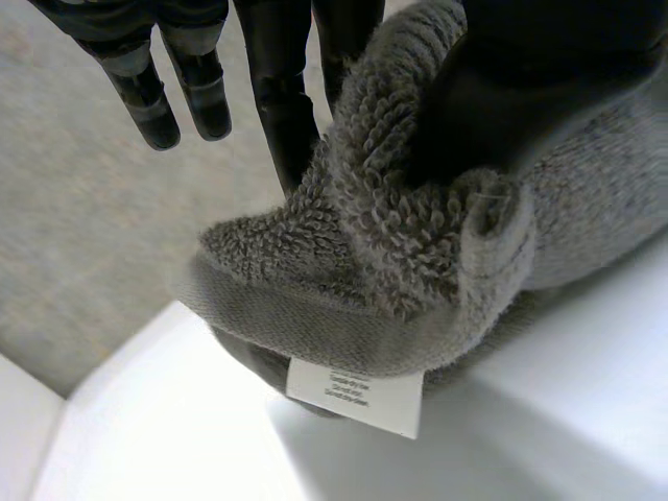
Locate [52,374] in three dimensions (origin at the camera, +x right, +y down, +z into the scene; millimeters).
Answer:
(-436, 186, 627)

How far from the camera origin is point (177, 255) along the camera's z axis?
67.8 centimetres

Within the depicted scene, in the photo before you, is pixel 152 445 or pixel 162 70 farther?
pixel 162 70

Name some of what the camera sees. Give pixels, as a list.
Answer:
- small white label (354, 395)

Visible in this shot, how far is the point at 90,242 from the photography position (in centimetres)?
62.4

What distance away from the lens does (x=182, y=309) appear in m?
0.620

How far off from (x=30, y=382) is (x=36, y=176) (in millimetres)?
299

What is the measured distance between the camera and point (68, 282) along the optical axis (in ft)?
2.034

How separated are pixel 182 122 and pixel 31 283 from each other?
0.329m

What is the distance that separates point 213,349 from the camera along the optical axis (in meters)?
0.440

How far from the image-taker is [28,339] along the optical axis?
611 mm

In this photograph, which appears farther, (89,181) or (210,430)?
(89,181)

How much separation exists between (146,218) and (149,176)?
0.066 meters

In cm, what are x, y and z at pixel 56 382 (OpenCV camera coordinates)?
(-43.1, 19.9, 62.9)

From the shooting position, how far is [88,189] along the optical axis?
0.611 metres

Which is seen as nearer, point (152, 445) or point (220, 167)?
point (152, 445)

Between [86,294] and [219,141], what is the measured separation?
321 millimetres

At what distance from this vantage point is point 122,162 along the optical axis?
2.044 feet
